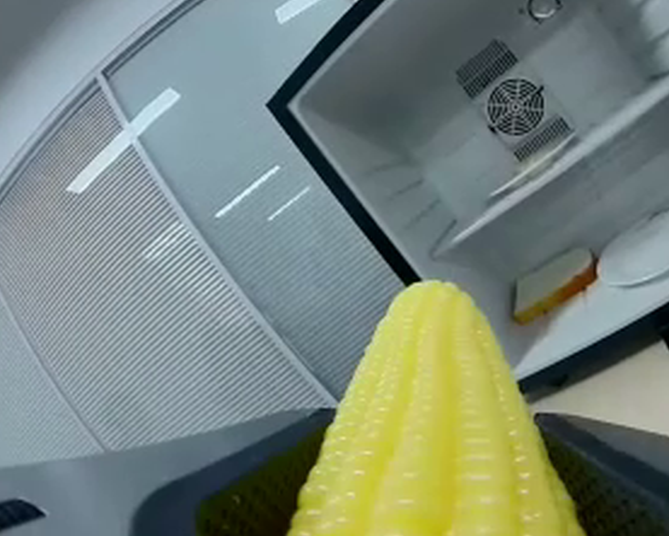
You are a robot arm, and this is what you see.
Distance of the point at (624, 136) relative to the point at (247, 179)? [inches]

Approx. 51.9 inches.

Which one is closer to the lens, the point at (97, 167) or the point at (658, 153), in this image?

The point at (658, 153).

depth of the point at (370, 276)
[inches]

Approx. 55.8 inches.

